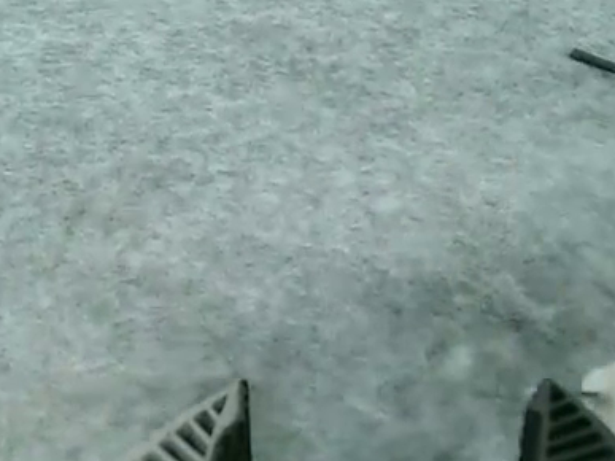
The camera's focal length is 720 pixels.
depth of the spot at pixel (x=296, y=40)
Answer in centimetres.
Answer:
~30.0 centimetres
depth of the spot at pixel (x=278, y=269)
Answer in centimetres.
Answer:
~21.7 centimetres
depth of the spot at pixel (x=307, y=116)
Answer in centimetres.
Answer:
~26.8 centimetres
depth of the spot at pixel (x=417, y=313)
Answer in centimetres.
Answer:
~21.2 centimetres
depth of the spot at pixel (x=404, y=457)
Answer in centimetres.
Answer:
~18.1 centimetres
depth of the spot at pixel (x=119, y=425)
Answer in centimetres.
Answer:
~17.6 centimetres
